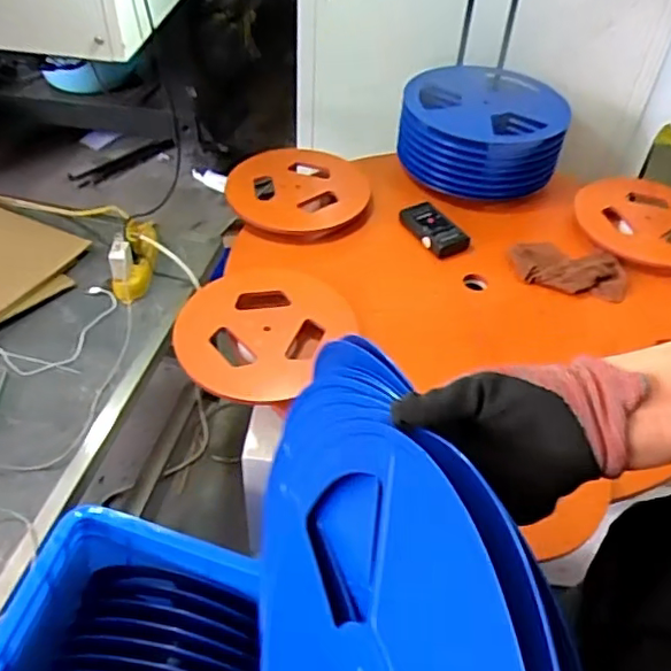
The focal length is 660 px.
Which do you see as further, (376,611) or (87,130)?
(87,130)

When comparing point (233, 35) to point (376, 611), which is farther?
point (233, 35)

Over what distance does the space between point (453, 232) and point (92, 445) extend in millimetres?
704

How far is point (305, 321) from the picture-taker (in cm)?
102.9

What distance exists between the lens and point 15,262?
3.922 feet

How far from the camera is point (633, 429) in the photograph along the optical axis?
35.5 cm

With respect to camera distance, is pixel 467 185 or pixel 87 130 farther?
pixel 87 130

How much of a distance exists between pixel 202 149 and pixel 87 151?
0.46m

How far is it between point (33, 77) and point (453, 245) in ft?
5.49

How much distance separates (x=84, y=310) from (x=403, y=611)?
95.6cm

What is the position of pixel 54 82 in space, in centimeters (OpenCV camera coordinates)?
(-92.4, -83.3, 216.1)

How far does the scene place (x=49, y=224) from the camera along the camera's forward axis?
1.27m

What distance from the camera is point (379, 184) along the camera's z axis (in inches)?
51.31

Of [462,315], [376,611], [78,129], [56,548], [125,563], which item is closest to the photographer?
[376,611]

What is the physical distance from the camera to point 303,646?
1.456 ft

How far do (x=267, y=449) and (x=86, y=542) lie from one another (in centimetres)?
28.5

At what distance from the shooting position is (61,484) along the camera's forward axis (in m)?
0.91

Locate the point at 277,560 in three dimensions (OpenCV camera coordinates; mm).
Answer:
(-46, 176, 516)

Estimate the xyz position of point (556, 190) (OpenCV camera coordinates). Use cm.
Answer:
(43.3, -28.5, 128.8)

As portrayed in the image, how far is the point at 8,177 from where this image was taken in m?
2.22

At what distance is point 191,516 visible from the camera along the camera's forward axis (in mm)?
1396

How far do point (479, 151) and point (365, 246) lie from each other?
281 millimetres

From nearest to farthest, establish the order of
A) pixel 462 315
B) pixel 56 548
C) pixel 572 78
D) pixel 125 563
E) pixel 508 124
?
pixel 56 548 < pixel 125 563 < pixel 462 315 < pixel 508 124 < pixel 572 78
